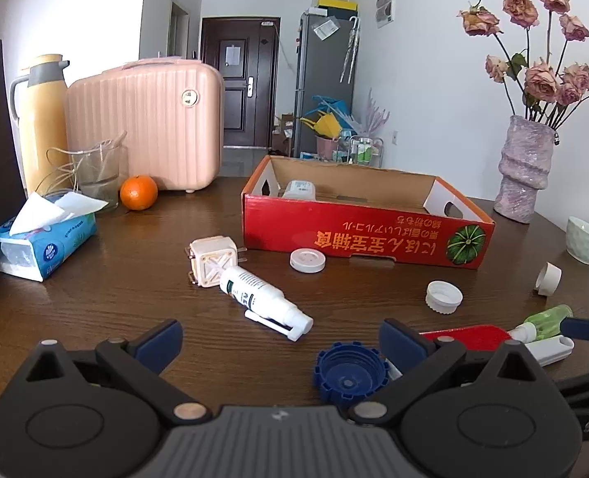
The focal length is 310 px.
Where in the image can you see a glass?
(98, 172)

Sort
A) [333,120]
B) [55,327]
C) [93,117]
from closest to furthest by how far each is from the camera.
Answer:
[55,327] < [93,117] < [333,120]

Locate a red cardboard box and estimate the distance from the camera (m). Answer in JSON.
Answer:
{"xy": [365, 235], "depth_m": 0.358}

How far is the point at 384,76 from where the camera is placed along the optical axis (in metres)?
2.002

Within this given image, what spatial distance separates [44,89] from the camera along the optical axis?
1.337 ft

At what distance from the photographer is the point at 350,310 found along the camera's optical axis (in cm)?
28.9

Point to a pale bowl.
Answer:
[583, 239]

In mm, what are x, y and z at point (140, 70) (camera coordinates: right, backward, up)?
(-254, -416, 285)

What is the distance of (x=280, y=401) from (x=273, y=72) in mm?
4796

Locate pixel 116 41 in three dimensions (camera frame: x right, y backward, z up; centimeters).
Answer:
(-152.9, -195.3, 174.3)

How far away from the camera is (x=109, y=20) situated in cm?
183.2

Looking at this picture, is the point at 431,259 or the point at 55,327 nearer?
the point at 55,327

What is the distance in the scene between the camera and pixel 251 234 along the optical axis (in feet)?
1.197

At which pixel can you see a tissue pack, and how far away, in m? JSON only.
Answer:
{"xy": [41, 243], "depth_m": 0.260}

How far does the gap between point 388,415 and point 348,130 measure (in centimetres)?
244.6

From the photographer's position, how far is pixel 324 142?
2.672 meters

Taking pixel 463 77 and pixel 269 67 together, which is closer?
pixel 463 77

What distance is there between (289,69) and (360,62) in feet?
6.594

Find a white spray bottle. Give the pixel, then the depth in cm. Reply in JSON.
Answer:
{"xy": [263, 300], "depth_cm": 25.7}

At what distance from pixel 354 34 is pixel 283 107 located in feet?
6.815

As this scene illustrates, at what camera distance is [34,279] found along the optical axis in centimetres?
26.3

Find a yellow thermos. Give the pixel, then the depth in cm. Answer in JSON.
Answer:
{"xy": [41, 115], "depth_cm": 41.7}

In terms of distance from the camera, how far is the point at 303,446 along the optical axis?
4.8 centimetres
